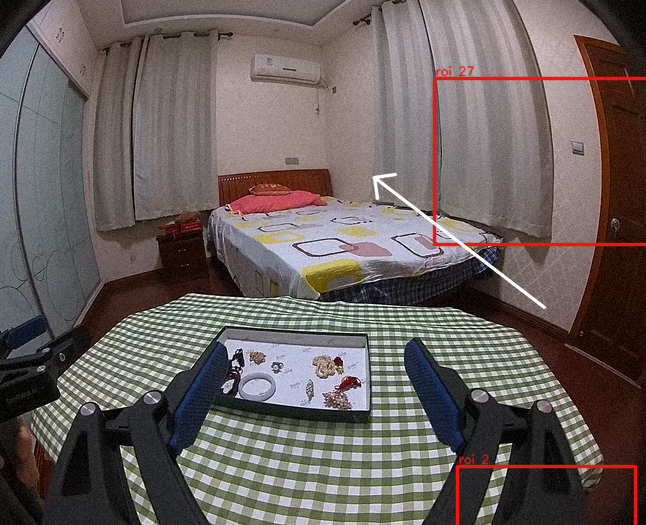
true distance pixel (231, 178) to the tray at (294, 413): 2.6 meters.
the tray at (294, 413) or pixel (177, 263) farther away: Pixel (177, 263).
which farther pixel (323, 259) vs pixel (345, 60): Pixel (345, 60).
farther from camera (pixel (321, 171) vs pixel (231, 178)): Pixel (321, 171).
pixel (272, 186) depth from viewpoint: 2.5 meters.
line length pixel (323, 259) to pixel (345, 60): 2.8 meters.
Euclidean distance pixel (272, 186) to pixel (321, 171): 0.9 meters.
